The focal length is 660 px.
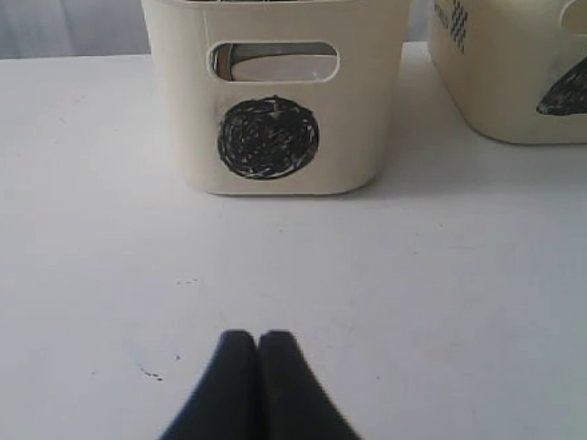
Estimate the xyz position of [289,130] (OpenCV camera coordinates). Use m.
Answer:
(-0.003, -0.058, 0.427)

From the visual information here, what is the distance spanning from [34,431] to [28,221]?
182mm

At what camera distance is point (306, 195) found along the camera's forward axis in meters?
0.470

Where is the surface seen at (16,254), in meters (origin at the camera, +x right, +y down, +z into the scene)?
(-0.180, 0.023, 0.418)

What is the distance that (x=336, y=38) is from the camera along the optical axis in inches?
15.14

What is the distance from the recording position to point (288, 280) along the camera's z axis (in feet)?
1.306

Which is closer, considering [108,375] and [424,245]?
[108,375]

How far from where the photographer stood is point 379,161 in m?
0.477

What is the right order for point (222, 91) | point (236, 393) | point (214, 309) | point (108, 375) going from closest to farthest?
point (236, 393), point (108, 375), point (214, 309), point (222, 91)

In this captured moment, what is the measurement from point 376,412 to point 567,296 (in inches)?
5.64

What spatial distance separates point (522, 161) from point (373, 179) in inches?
4.51

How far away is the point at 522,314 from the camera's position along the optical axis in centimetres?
37.5

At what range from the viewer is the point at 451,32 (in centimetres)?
56.3

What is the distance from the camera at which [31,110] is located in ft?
1.921

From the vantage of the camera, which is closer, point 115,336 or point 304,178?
point 115,336

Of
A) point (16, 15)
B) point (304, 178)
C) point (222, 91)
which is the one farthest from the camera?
point (16, 15)

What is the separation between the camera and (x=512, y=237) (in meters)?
0.433

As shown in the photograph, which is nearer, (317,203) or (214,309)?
(214,309)

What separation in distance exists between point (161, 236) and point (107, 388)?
12.8 cm

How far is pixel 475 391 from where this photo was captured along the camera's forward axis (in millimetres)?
332

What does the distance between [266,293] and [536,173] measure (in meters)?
0.233

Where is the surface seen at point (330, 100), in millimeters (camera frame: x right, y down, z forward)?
(23, -75, 414)

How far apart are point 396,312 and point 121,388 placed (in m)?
0.155
